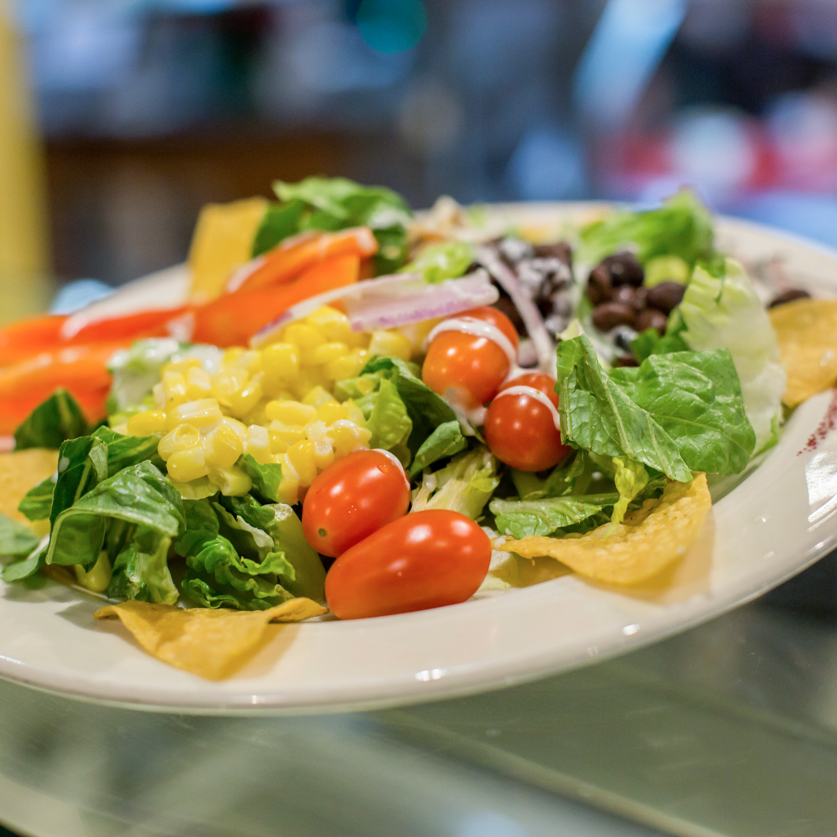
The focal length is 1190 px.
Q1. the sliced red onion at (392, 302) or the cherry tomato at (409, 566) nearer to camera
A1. the cherry tomato

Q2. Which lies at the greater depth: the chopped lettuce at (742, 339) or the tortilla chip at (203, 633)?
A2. the chopped lettuce

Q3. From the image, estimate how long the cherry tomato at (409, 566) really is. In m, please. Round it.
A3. 0.03 metres

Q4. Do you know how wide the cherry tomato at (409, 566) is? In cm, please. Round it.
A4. 2 centimetres

